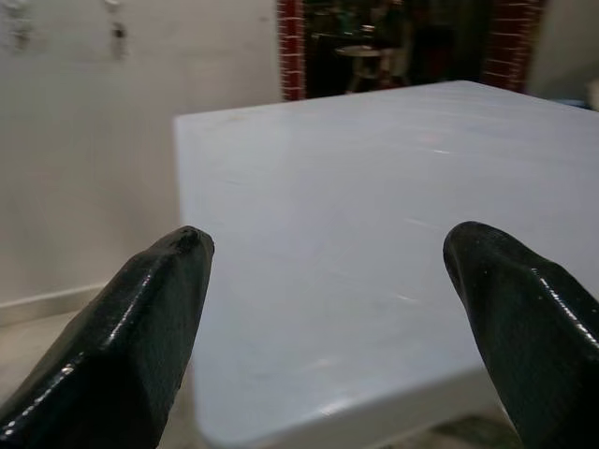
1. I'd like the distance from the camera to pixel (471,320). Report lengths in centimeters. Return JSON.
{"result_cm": 9.0}
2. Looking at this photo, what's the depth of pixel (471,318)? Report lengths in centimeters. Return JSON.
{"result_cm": 9.0}
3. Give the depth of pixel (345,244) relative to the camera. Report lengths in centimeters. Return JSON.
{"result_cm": 33.1}
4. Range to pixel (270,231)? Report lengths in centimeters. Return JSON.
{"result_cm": 36.2}
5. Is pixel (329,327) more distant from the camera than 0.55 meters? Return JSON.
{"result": false}
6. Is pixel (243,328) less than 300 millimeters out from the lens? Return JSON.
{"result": true}
